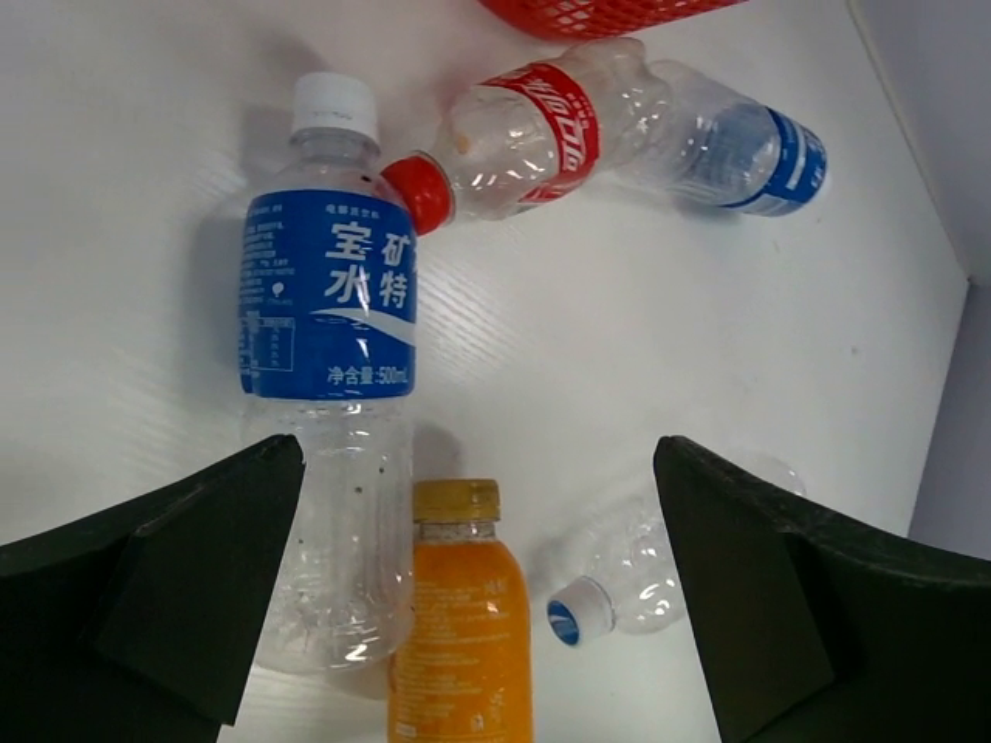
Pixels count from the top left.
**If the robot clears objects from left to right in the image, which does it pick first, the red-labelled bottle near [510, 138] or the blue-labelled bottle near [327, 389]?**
the blue-labelled bottle

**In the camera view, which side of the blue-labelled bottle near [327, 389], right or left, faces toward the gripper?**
right

